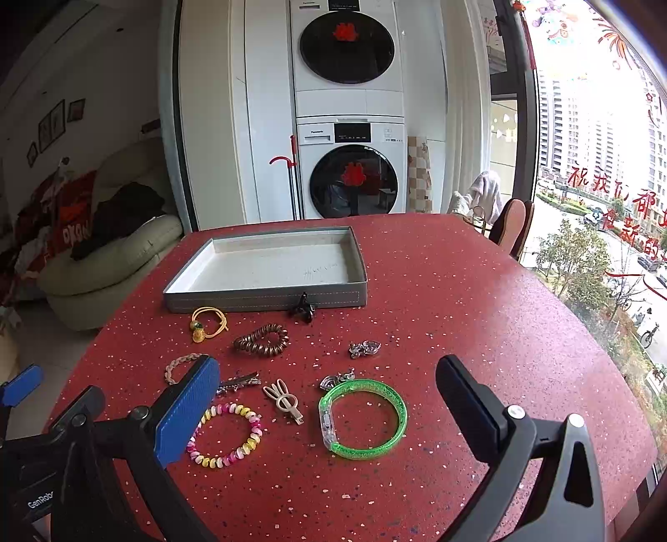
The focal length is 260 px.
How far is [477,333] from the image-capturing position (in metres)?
0.267

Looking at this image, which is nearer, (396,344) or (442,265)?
(396,344)

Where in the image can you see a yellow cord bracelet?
[206, 323]

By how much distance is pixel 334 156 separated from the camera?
49.22 inches

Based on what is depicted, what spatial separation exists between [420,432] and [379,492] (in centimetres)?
6.2

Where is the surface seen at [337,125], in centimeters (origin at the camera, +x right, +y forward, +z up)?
(5.9, 115.8, 83.4)

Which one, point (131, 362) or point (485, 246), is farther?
point (485, 246)

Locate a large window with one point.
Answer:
(604, 166)

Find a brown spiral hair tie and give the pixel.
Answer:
(262, 340)

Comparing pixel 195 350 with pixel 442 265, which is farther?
pixel 442 265

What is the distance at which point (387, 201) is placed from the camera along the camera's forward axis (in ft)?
4.568

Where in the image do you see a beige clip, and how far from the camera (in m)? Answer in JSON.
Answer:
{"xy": [284, 401], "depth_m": 0.211}

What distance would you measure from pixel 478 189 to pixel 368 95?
758 mm

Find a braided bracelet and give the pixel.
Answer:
[179, 364]

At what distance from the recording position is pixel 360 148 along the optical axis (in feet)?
4.032

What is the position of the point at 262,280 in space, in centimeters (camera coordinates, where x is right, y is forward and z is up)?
(-10.0, 39.1, 0.7)

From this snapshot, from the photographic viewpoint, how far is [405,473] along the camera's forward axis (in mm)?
148

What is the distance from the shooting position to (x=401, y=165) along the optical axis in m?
1.283

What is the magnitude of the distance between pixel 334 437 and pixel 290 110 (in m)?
1.433

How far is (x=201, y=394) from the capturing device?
8.7cm

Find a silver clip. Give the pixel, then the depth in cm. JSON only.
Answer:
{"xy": [240, 383], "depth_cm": 22.4}

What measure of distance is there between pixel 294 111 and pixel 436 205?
1046 mm

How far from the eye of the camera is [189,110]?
837mm
